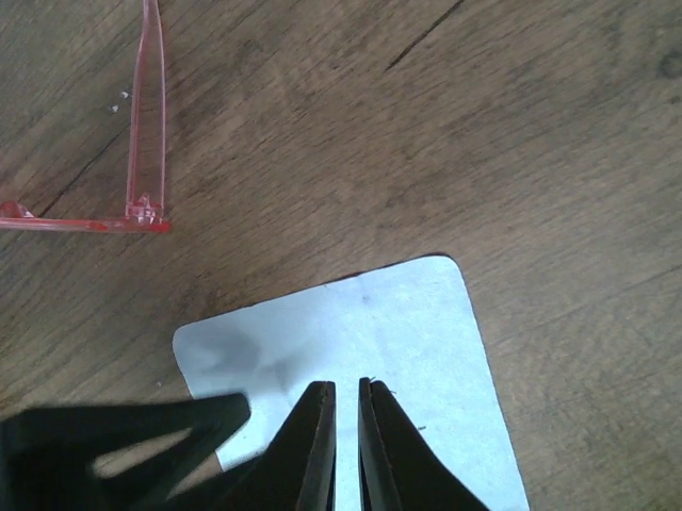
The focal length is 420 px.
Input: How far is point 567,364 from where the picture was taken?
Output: Point 567,364 sits about 160 millimetres away.
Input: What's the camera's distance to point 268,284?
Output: 182 millimetres or so.
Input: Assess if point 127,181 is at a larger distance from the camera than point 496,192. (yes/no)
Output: Yes.
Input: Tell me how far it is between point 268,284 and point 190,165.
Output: It's about 61 millimetres.
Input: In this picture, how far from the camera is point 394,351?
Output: Estimated at 176 millimetres.
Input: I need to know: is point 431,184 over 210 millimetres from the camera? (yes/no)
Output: No.
